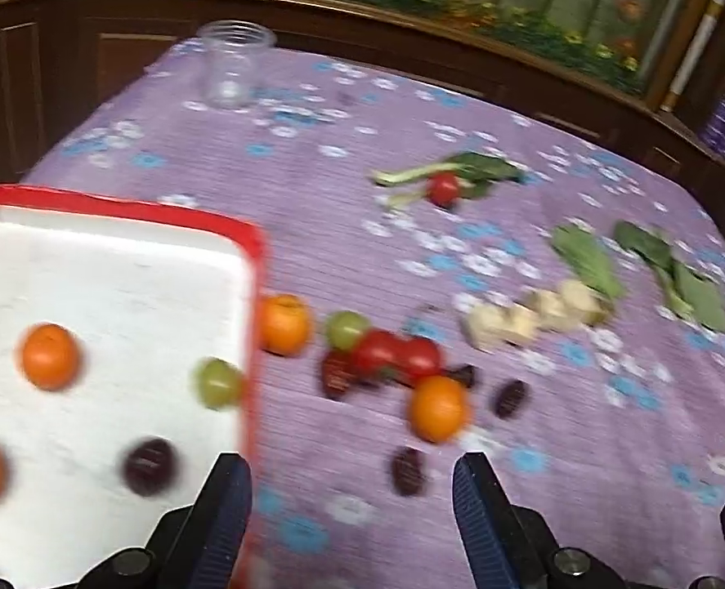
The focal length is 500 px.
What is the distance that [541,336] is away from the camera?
0.365 m

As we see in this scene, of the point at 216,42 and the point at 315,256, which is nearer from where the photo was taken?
the point at 315,256

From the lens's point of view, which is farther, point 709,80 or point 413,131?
point 709,80

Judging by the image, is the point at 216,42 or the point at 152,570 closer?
the point at 152,570

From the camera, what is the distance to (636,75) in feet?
4.366

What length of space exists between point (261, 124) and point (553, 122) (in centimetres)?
119.6

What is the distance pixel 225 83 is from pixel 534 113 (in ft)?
3.824

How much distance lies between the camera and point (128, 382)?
0.242m

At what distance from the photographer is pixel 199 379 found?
244 millimetres

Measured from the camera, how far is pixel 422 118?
0.620 meters

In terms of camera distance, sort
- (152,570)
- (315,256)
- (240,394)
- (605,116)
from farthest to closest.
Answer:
(605,116)
(315,256)
(240,394)
(152,570)

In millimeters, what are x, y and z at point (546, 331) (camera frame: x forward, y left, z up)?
(371, -142, -27)

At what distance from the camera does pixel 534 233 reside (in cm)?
47.2

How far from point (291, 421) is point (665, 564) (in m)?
0.253

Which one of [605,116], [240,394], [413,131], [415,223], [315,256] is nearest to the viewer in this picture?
[240,394]

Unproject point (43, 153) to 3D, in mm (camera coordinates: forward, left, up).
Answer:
(1331, 1005, 470)

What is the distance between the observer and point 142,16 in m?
1.116

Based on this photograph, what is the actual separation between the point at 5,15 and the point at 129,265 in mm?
1267

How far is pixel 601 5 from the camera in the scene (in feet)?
4.075

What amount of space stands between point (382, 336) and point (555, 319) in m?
0.160

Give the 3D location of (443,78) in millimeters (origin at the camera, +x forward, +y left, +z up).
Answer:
(1317, -228, 610)

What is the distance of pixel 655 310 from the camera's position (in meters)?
0.448
